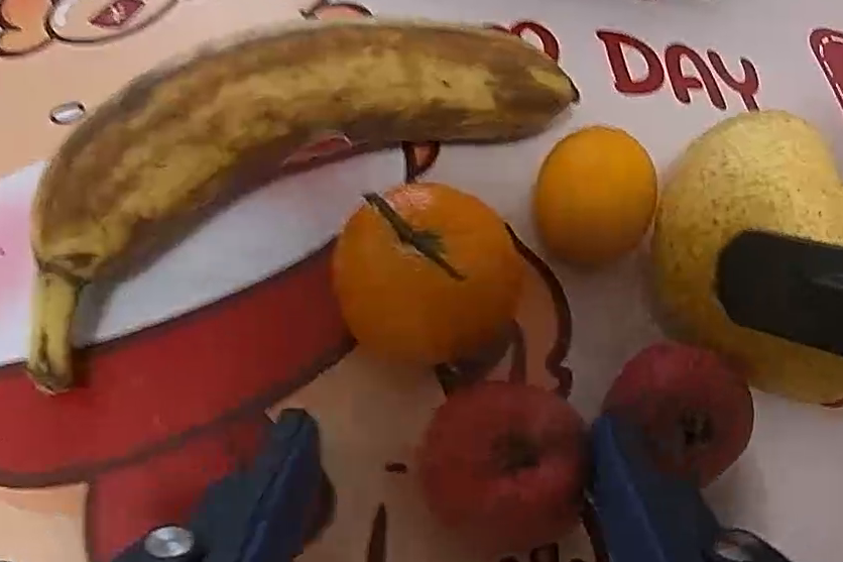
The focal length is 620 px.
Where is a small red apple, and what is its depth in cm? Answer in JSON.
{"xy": [502, 463], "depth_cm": 10.8}
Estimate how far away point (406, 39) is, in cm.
14.4
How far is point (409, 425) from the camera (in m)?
0.14
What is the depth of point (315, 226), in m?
0.15
